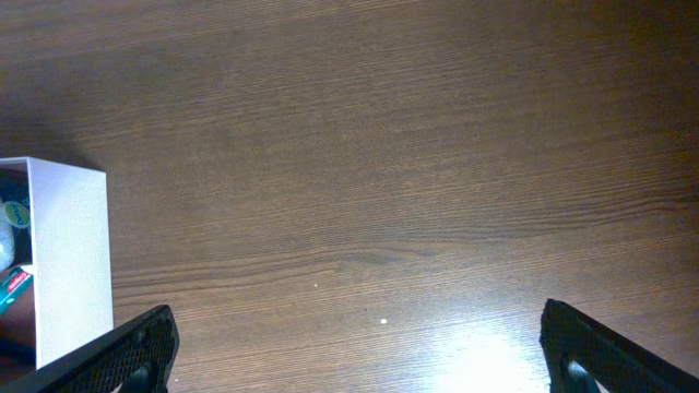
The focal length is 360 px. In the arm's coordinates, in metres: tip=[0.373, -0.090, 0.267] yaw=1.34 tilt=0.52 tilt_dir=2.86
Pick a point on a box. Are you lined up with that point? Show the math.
Box: at (73, 317)
Going straight down, the gripper lands at: (339, 252)
Error right in the picture ~ -0.229 m
Error up in the picture ~ -0.054 m
Picture right, in the arm's axes = (cos(yaw), sin(yaw)) = (cos(1.34), sin(1.34)) = (0.229, 0.973)
Picture up, in the arm's axes = (-sin(yaw), cos(yaw)) = (-0.973, 0.229)
Move = error right * picture right + error up * picture up = -0.229 * (0.229, 0.973) + (-0.054) * (-0.973, 0.229) = (0.000, -0.235) m
Target = tip + move = (0.373, -0.090) + (0.000, -0.235) = (0.373, -0.325) m
Distance to move = sqrt(0.000**2 + (-0.235)**2) = 0.235 m
Lined up (within 0.02 m)? 0.235 >= 0.02, so no
